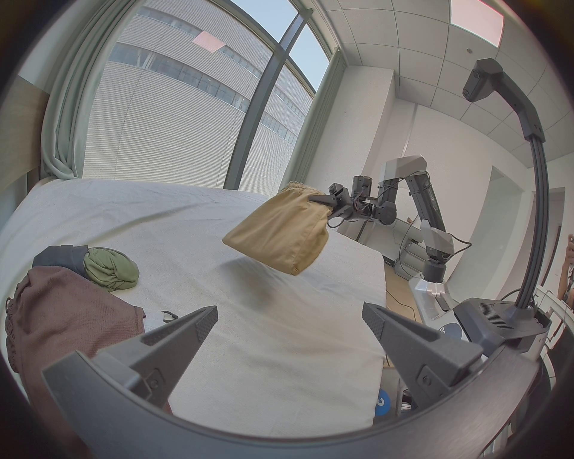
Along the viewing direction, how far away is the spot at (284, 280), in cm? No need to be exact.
Its depth is about 45 centimetres.

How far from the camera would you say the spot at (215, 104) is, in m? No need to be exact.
About 1.04 metres.

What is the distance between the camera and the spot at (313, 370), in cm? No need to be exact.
That's 21 centimetres.

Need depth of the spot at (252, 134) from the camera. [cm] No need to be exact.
137 centimetres or so.

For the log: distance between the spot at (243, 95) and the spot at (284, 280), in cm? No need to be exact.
Around 168 centimetres, point to point.

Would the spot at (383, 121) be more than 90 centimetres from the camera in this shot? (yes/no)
yes

